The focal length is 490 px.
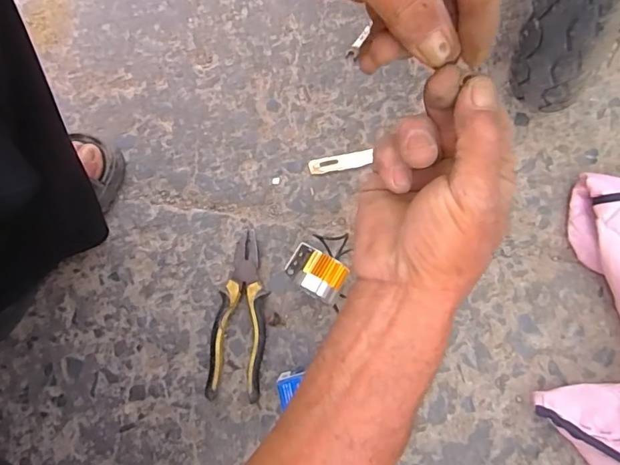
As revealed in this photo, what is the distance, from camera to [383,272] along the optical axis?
261 millimetres

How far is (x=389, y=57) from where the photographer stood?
0.248 meters

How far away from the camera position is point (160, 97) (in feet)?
2.076

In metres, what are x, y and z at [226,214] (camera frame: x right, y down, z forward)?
(-0.103, -0.022, 0.602)

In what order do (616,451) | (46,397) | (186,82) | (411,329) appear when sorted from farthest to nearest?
(186,82), (46,397), (616,451), (411,329)

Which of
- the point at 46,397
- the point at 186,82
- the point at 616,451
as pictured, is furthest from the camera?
the point at 186,82

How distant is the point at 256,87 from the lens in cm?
63.6

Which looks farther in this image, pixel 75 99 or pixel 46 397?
pixel 75 99

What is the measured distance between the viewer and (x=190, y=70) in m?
0.641

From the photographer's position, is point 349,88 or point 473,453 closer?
point 473,453

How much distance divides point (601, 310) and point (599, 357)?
0.177 feet

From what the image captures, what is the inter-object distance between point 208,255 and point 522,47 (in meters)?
0.399

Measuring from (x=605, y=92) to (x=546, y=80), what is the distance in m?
0.245

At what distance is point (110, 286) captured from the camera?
58.6cm

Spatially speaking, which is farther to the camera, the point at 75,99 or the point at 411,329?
the point at 75,99

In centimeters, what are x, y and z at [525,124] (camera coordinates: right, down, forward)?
(27.5, -13.8, 62.3)

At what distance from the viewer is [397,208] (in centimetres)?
27.6

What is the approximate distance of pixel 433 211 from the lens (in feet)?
0.781

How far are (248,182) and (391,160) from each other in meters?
0.364

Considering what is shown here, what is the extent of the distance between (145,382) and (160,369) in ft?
0.072

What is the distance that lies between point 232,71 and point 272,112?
0.261ft

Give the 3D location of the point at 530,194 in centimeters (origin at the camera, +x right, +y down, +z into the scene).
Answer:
(27.1, -4.7, 59.9)

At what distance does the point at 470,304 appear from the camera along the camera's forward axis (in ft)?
1.885
